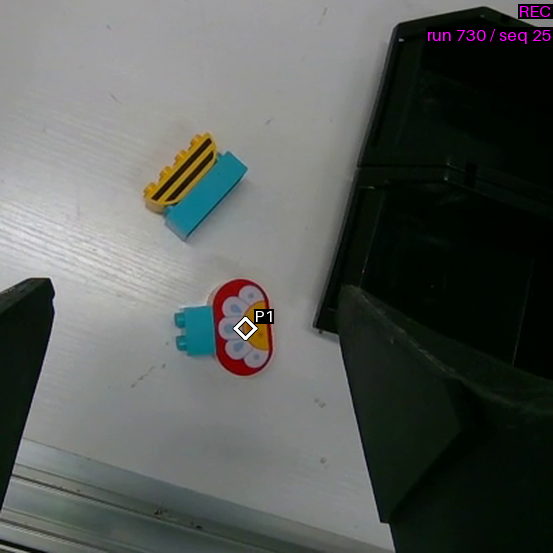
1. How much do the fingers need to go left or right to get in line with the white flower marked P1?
26 mm right
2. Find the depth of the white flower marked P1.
about 349 mm
